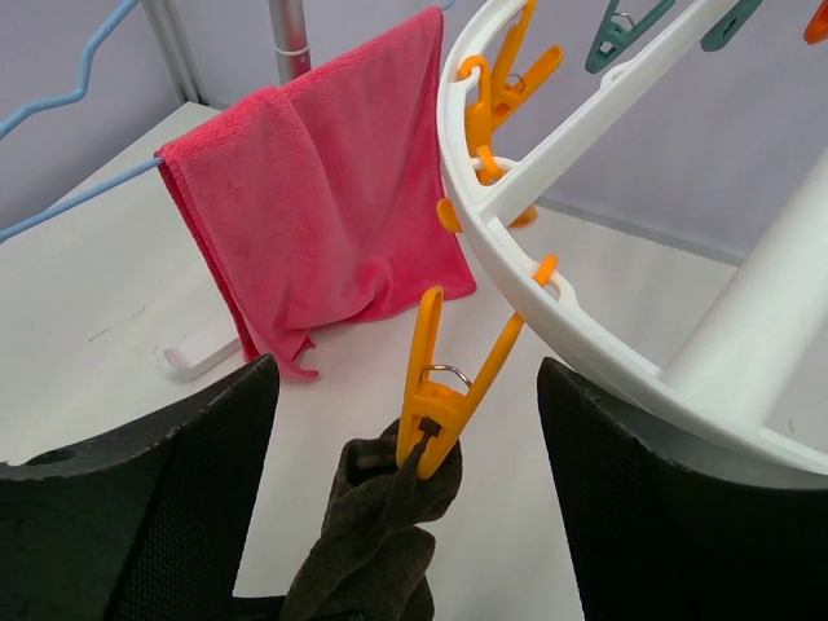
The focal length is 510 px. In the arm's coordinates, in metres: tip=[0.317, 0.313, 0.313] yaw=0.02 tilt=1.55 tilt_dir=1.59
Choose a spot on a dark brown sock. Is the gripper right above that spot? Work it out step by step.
Dark brown sock: at (382, 549)
Where the gripper would land: (418, 579)
Offset right in the image ≈ -0.010 m
Offset up in the image ≈ -0.035 m (as if seen from straight overhead; perspective puts the point's pixel above the landing spot)
Image right, in the arm's axes = (cos(yaw), sin(yaw)) = (cos(0.02), sin(0.02)) = (1.000, 0.020)
Image up, in the arm's axes = (-sin(yaw), cos(yaw)) = (-0.020, 1.000)
Move = offset right × image right + offset up × image up = -0.010 × (1.000, 0.020) + (-0.035) × (-0.020, 1.000) = (-0.009, -0.035) m
Goal = tip + move = (0.317, 0.313) + (-0.009, -0.035) = (0.308, 0.278) m
Distance to move = √((-0.009)² + (-0.035)²) = 0.036 m
Lined up (within 0.02 m)? 0.036 ≥ 0.02, so no
